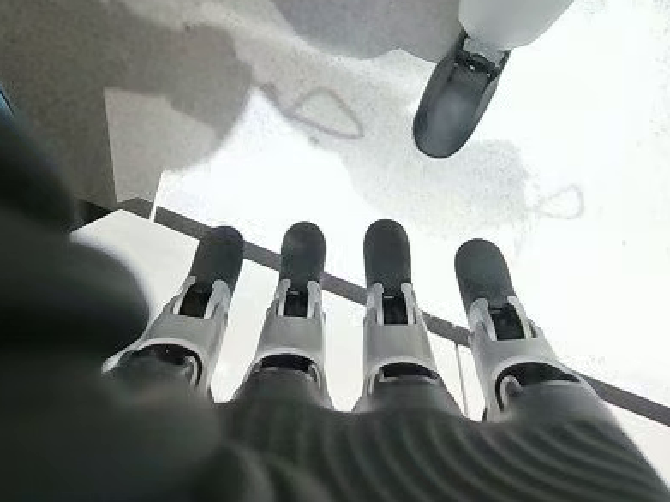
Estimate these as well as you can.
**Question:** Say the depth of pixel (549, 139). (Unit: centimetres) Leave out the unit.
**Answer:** 56.3

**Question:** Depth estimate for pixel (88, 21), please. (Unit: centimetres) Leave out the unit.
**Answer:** 58.6

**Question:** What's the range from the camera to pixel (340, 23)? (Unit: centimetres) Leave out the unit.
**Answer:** 55.0

